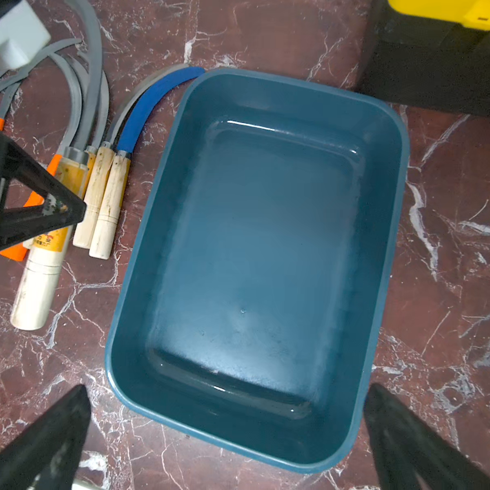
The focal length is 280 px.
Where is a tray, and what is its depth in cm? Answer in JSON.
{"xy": [263, 254], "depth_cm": 34.4}
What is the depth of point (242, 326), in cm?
33.3
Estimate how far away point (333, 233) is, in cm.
34.2
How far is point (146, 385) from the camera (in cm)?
29.6
